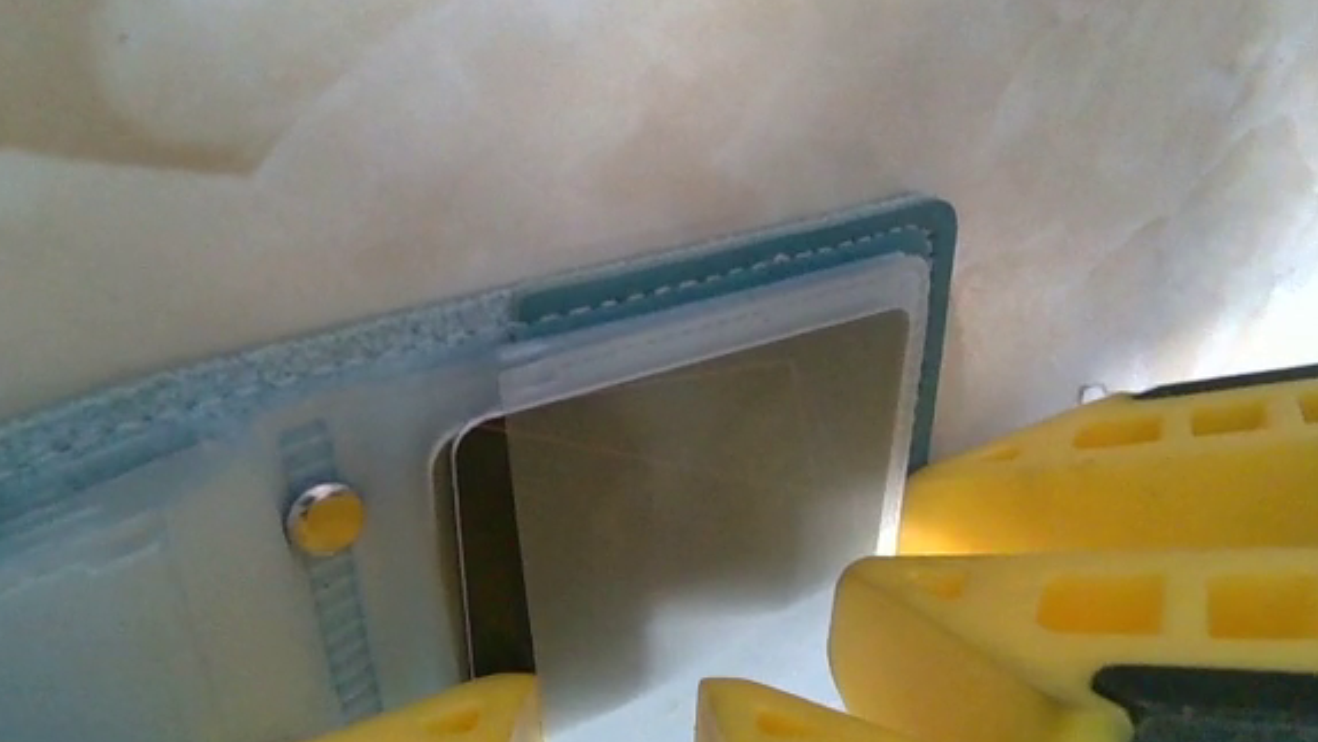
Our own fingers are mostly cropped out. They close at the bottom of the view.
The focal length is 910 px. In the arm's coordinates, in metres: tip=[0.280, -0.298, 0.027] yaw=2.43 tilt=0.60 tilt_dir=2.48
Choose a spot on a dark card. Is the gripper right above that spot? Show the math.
Dark card: at (694, 451)
Spot straight below the gripper: (570, 667)
Error right in the image ≈ 0.016 m
Error up in the image ≈ 0.023 m
Image right, in the arm's axes = (cos(yaw), sin(yaw)) = (cos(2.43), sin(2.43)) = (-0.757, 0.653)
Image up, in the arm's axes = (-sin(yaw), cos(yaw)) = (-0.653, -0.757)
Move = error right × image right + error up × image up = 0.016 × (-0.757, 0.653) + 0.023 × (-0.653, -0.757) = (-0.027, -0.007) m
Target = tip + move = (0.280, -0.298) + (-0.027, -0.007) = (0.253, -0.305) m
Distance to move = √((-0.027)² + (-0.007)²) = 0.028 m
Lined up (within 0.02 m)? 0.028 ≥ 0.02, so no
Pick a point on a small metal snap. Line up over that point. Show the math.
Small metal snap: at (322, 513)
Spot straight below the gripper: (570, 667)
Error right in the image ≈ -0.024 m
Error up in the image ≈ 0.028 m
Image right, in the arm's axes = (cos(yaw), sin(yaw)) = (cos(2.43), sin(2.43)) = (-0.757, 0.653)
Image up, in the arm's axes = (-sin(yaw), cos(yaw)) = (-0.653, -0.757)
Move = error right × image right + error up × image up = -0.024 × (-0.757, 0.653) + 0.028 × (-0.653, -0.757) = (0.000, -0.037) m
Target = tip + move = (0.280, -0.298) + (0.000, -0.037) = (0.280, -0.335) m
Distance to move = √(0.000² + (-0.037)²) = 0.037 m
Lined up before the move (within 0.02 m)? 0.037 ≥ 0.02, so no
